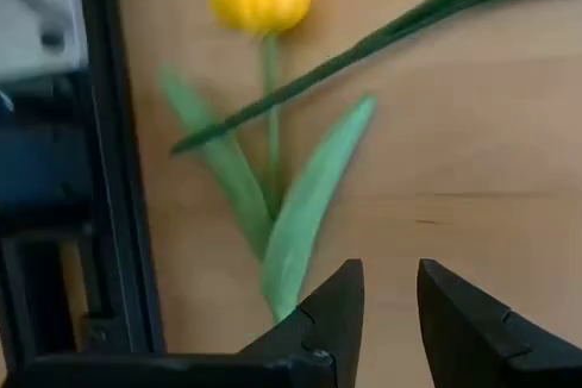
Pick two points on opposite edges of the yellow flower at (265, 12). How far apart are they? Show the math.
True size ≈ 3.2 cm
Opposite edges: (214, 12), (306, 12)
Apparent size = 306 - 214 = 92 px
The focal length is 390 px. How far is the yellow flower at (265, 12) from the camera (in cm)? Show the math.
Depth = focal length · true size / apparent size = 390 · 3.2 / 92 = 13.6 cm
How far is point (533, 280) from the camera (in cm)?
13.8
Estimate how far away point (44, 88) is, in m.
0.139
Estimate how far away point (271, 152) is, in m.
0.153
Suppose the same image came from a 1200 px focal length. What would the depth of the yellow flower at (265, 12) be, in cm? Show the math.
Depth = focal length · true size / apparent size = 1200 · 3.2 / 92 = 41.7 cm
